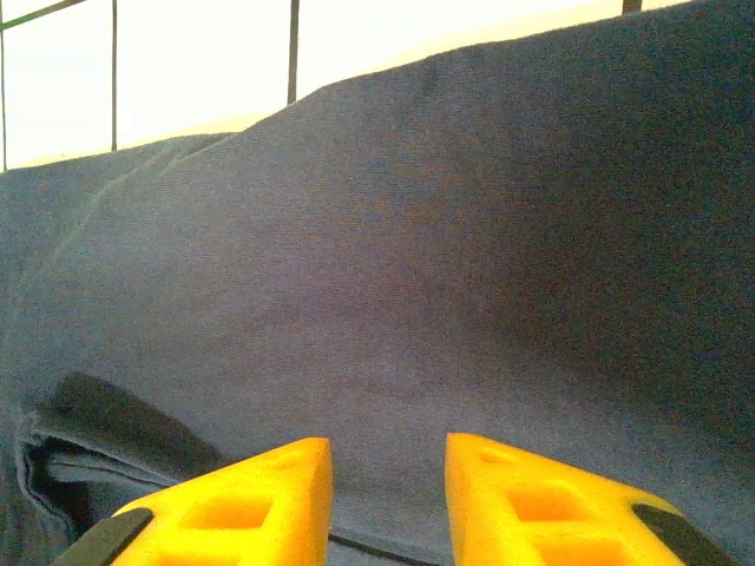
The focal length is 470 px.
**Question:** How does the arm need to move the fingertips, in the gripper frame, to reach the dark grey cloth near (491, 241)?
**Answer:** Right: 3 centimetres, up: 3 centimetres, forward: 5 centimetres.

